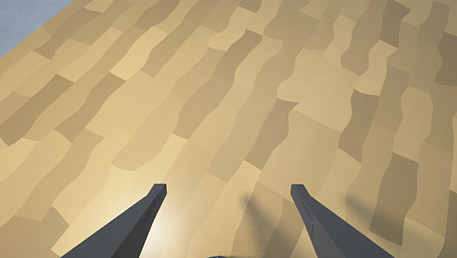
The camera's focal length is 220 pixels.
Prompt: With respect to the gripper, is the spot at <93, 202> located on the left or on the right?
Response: left

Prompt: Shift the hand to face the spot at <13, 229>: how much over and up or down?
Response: 266 mm to the left / 107 mm down

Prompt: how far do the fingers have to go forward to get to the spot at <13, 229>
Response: about 83 mm

